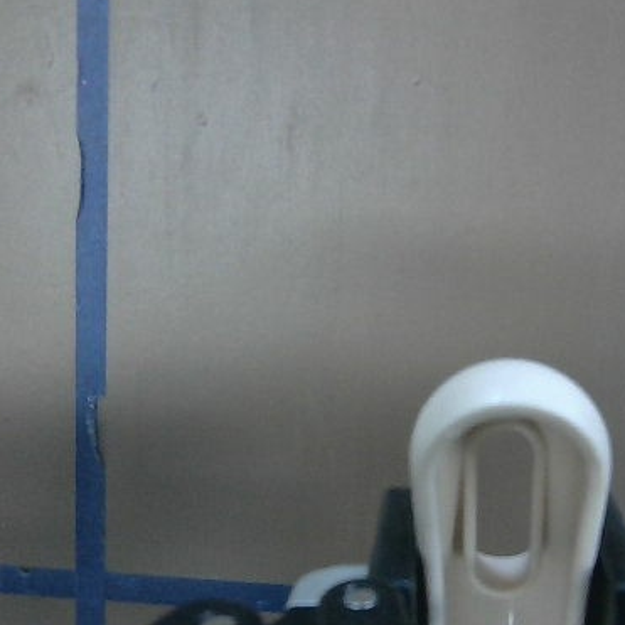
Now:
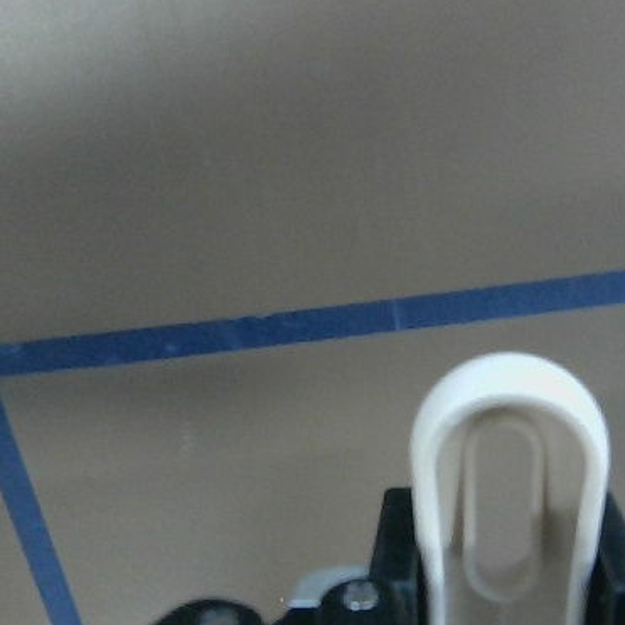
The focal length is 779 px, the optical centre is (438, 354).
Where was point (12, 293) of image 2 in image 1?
[143, 534]
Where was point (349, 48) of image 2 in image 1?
hidden
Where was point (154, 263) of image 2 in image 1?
[266, 531]
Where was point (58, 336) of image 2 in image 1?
[170, 575]
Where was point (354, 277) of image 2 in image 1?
hidden
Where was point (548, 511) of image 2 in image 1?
moved
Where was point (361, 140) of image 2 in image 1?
hidden
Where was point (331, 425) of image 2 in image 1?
out of view
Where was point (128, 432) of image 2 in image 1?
out of view
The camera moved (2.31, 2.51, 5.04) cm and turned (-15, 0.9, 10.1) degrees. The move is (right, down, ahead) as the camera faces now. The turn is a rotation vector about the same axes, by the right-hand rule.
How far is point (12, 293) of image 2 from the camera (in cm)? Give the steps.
Same point in image 1: (143, 534)
Lens distortion: small
Corrected for the turn = (143, 534) rotated by (15, -0.9, -10.1) degrees = (157, 377)
Parallax in x = 157 - 12 = 145 px
Pixels from centre = 157 - 438 = -281 px
Depth = (focal length * move right - pixels from centre * move ahead) / parallax = (779 * 2.31 - (-281) * 5.04) / 145 = (1799.49 - (-1416.24)) / 145 = 3215.73 / 145 = 22.2 cm
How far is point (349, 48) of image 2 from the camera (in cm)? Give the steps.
Same point in image 1: hidden, so can't triangulate
Depth by eye ≈ 20.1 cm
